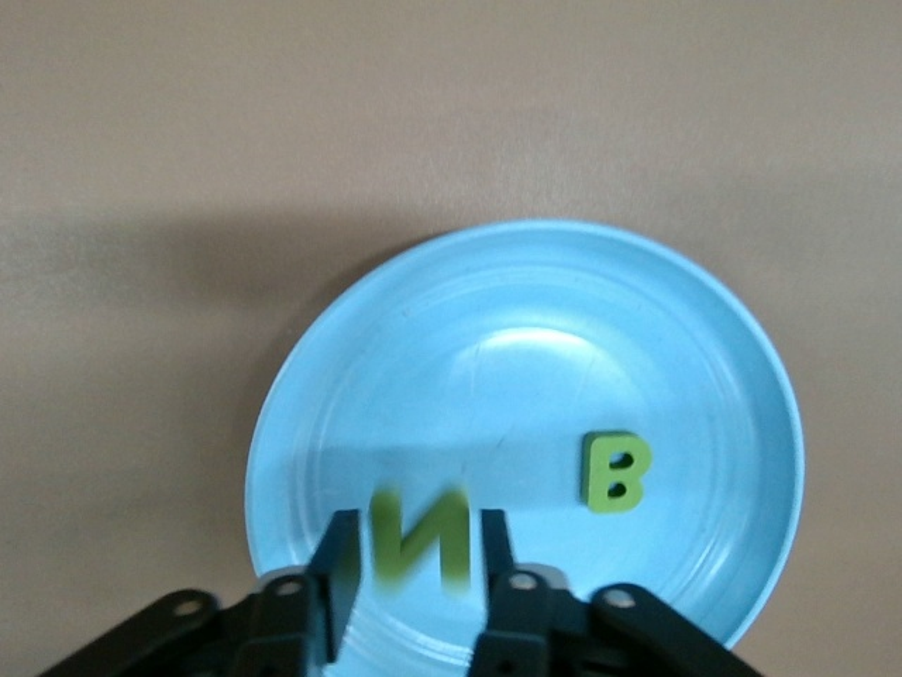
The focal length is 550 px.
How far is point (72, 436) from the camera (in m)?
0.196
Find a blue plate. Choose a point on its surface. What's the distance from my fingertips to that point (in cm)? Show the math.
Where the fingertips would meet: pixel (418, 539), depth ≈ 16.4 cm
Blue plate: pixel (461, 373), depth ≈ 19.8 cm
Ahead = object depth − fingertip depth = 19.8 − 16.4 = 3.4 cm
Right of the fingertips ≈ 1.3 cm
Down from the fingertips ≈ -4.8 cm
Straight-line distance = √(ahead² + right² + down²) = √(3.4² + 1.3² + (-4.8)²) = 6.0 cm
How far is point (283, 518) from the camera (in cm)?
19.2
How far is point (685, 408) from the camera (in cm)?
20.2
